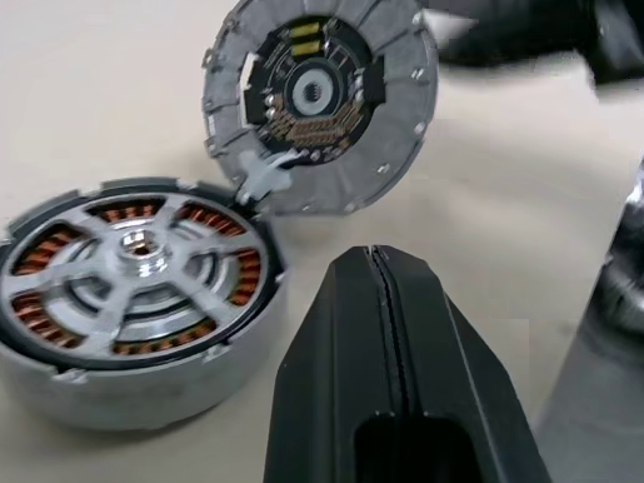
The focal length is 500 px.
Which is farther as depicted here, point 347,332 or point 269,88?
point 269,88

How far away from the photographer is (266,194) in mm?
185

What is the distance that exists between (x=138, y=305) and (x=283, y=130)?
87 millimetres

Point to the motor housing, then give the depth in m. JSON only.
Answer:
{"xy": [16, 343], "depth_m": 0.126}

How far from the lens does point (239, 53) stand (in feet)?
0.613

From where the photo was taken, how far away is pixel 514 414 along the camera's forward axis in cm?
6.1

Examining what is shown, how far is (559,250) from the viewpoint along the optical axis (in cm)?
23.2

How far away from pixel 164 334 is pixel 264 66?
4.26 inches

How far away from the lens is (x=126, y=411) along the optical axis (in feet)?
0.434

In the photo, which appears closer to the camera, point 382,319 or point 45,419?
point 382,319

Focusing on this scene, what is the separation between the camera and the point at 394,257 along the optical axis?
0.085 meters

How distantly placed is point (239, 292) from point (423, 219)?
115 millimetres

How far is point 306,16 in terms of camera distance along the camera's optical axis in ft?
0.576

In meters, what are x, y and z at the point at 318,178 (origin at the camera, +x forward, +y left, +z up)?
(0.187, 0.002, 0.024)

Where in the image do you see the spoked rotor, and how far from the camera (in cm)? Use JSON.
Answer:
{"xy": [134, 258], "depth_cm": 14.7}

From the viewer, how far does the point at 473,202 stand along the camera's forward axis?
257 millimetres

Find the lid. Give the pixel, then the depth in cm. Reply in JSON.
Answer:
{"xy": [320, 81], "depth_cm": 18.2}

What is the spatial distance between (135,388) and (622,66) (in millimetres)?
193

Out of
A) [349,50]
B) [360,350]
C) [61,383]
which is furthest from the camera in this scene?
[349,50]

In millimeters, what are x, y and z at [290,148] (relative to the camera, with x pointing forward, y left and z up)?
(188, 12, 36)
